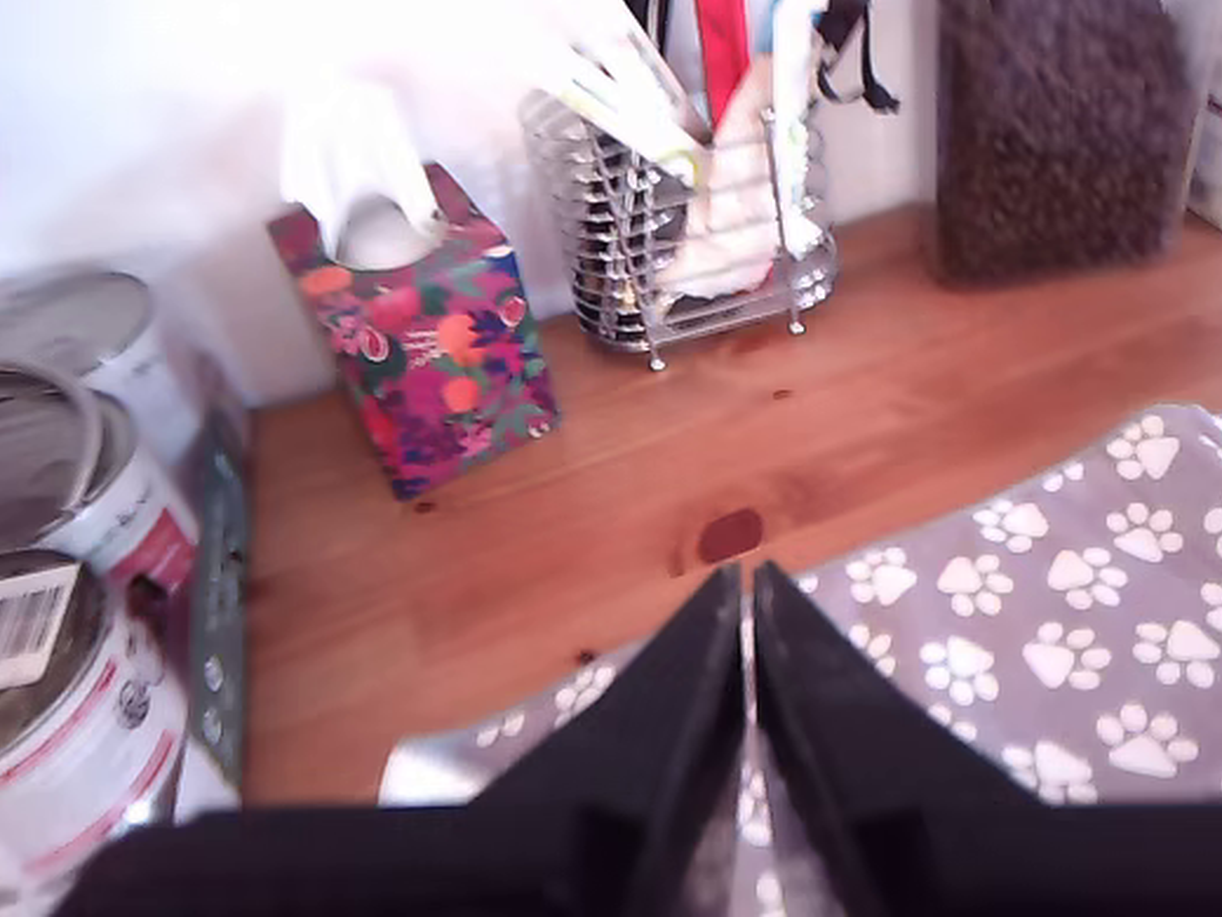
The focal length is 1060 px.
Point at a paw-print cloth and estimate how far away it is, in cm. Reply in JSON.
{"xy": [1202, 600], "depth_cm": 44.7}
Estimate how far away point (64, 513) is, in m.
0.410
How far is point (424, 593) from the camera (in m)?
0.510
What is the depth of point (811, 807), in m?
0.090
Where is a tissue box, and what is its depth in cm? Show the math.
Location: (435, 342)
Endpoints: (338, 360), (518, 273)
Apparent size = √((518 - 338)² + (360 - 273)²) = 200 px
Actual size ≈ 9.3 cm
Distance = focal length × actual size / apparent size = 1060 × 9.3 / 200 = 49.3 cm
